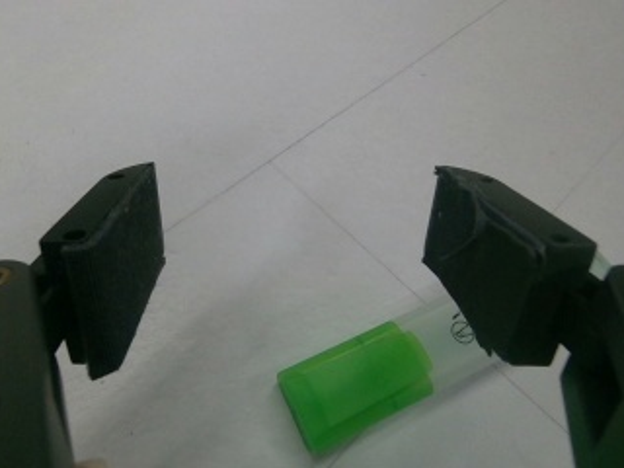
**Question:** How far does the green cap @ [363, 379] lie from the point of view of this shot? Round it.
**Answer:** 12 cm.

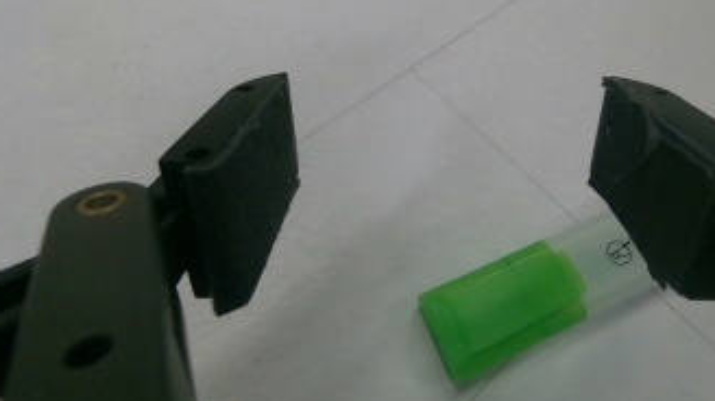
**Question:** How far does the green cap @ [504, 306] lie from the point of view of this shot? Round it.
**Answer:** 13 cm.

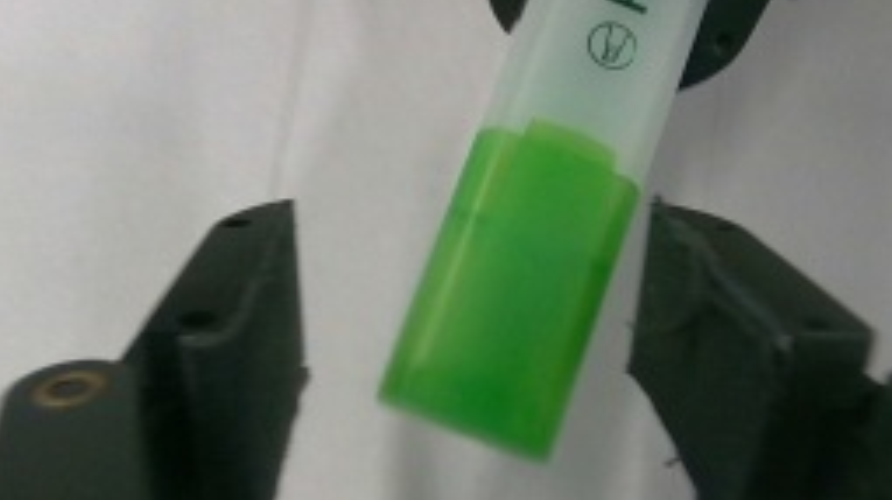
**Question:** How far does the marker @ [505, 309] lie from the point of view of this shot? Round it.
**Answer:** 10 cm.

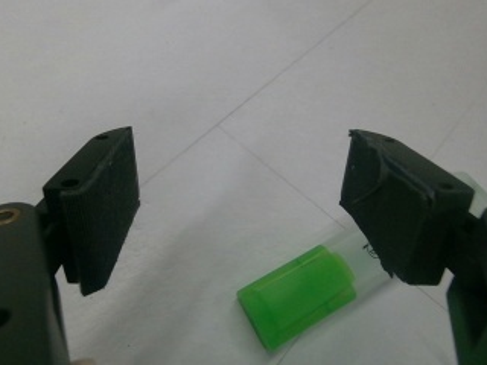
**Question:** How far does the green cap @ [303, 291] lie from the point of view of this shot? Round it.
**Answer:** 13 cm.

